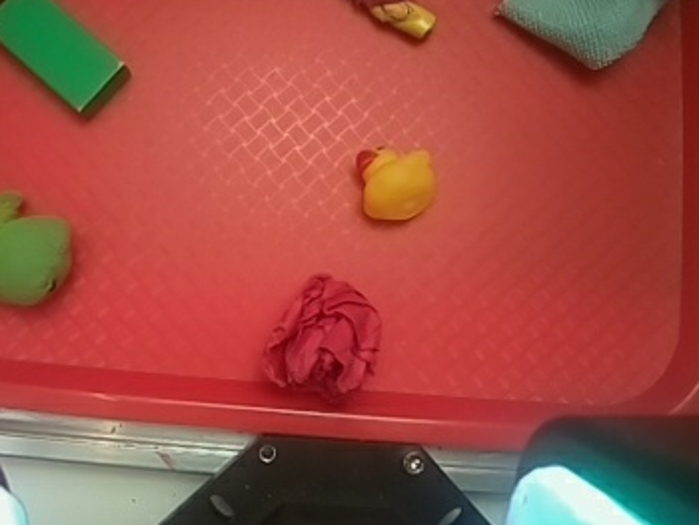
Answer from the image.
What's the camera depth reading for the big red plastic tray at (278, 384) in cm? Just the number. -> 26.2
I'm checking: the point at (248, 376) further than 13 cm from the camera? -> Yes
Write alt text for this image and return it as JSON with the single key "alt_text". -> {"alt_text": "A red textured tray seen from above, holding a yellow rubber duck, a crumpled reddish item, green objects and a piece of teal fabric."}
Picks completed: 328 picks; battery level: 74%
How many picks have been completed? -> 328 picks
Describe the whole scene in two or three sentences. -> A red plastic tray with a woven-looking texture holds several small objects, including a yellow rubber duck, a crumpled dark pink or red item, a green block and a rounded green object. Part of a teal fabric item and a small object with a yellow end are visible at the top edge. Black gripper parts show at the bottom of the view.
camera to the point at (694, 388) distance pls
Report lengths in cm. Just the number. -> 30.1
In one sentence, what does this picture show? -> It shows a robot gripper's view of a red tray with a yellow rubber duck, a crumpled reddish item and a few other small objects spread across it.
